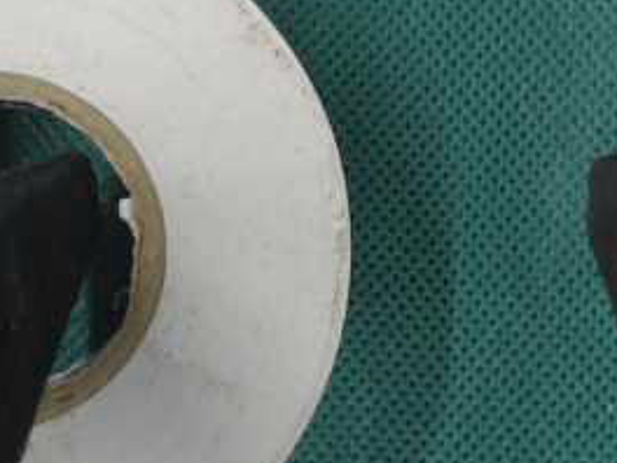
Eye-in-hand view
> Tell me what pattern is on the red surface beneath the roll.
The surface is green, not red, and it has a pattern of small dark dots.
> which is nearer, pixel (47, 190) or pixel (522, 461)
pixel (47, 190)
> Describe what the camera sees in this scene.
A white roll, probably tape, with a brownish cardboard core lies flat on a green surface with a dotted texture. A dark gripper finger reaches over the hollow core on the left, and another dark tip shows at the right edge. Part of the roll is cut off by the left side of the photo.
